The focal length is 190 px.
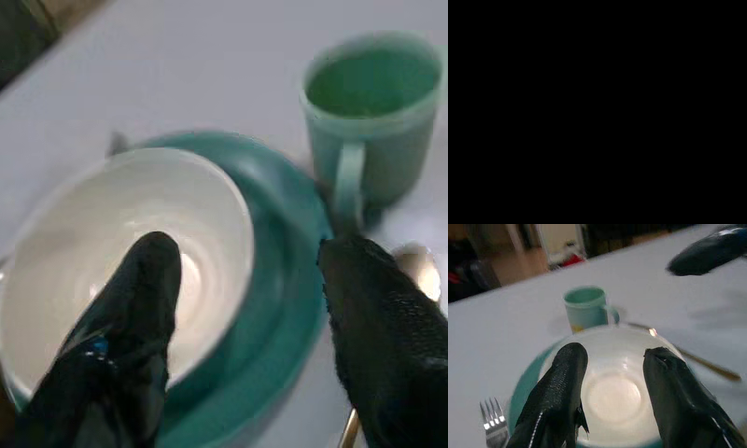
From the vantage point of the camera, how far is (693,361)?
0.282 meters

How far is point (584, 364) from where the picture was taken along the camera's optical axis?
90 millimetres

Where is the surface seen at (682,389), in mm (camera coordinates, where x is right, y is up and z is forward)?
(28, -18, 63)

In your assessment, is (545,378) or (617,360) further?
(617,360)

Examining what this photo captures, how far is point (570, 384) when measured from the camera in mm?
66

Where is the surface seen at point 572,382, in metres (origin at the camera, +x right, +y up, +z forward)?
(-0.009, -0.017, 0.067)

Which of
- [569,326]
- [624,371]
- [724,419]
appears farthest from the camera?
[569,326]

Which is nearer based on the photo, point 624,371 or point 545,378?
point 545,378

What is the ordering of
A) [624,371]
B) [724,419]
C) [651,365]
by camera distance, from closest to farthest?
[724,419] < [651,365] < [624,371]

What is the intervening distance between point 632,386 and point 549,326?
0.247 metres

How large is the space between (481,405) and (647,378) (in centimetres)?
26.4

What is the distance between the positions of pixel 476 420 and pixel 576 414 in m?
0.247

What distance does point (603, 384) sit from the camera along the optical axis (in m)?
0.241

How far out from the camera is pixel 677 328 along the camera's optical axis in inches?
13.91

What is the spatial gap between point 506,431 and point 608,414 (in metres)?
0.123

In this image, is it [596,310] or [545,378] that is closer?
[545,378]

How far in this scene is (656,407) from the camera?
0.259ft

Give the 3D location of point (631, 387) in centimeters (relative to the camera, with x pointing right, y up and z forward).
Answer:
(4.0, -6.3, 23.5)

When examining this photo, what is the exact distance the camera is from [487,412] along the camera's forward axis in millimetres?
252

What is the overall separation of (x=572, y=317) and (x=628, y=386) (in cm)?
16.7

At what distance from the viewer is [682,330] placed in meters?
0.347

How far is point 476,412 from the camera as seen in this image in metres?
0.256
